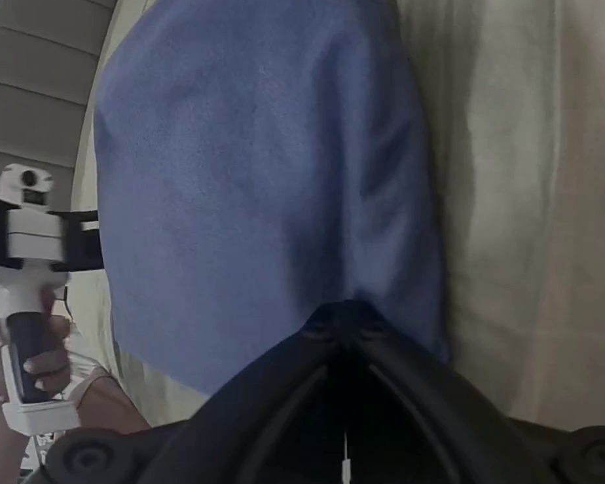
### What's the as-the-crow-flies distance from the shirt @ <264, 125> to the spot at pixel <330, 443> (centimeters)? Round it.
About 9 cm

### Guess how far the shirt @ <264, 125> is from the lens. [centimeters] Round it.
About 10 cm

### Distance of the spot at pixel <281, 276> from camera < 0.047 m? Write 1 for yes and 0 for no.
0

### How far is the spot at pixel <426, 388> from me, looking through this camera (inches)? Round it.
About 3 in

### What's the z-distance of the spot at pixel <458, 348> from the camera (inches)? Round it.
About 4 in

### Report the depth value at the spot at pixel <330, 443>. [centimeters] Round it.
About 9 cm

